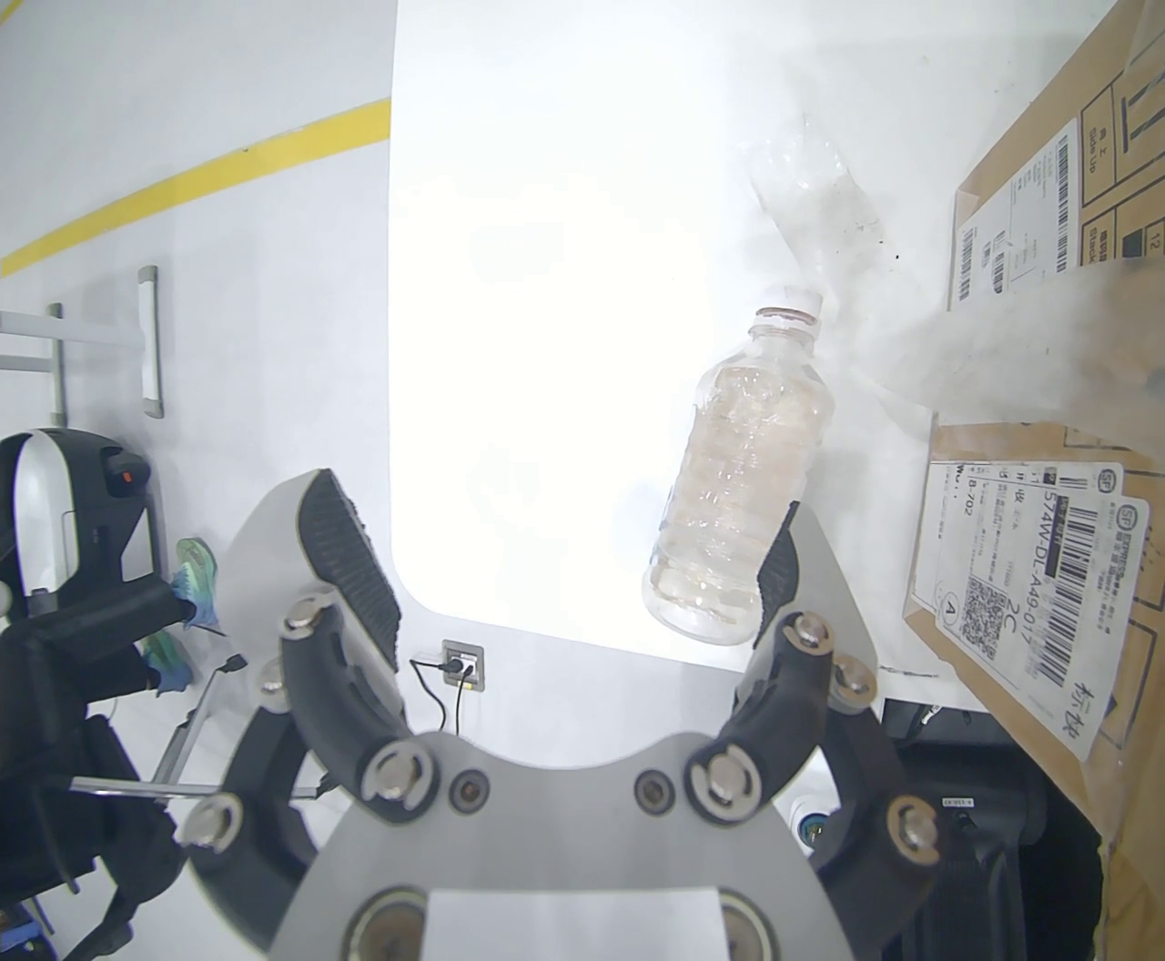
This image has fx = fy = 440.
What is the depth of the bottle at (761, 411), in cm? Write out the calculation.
True size ≈ 17.8 cm
Endpoints: (685, 634), (803, 290)
Apparent size = √((803 − 685)² + (634 − 290)²) = 364 px
Depth = focal length × true size ÷ apparent size = 440 × 17.8 ÷ 364 = 21.5 cm
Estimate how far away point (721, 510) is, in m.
0.209
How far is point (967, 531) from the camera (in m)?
0.183
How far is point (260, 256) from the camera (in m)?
1.137
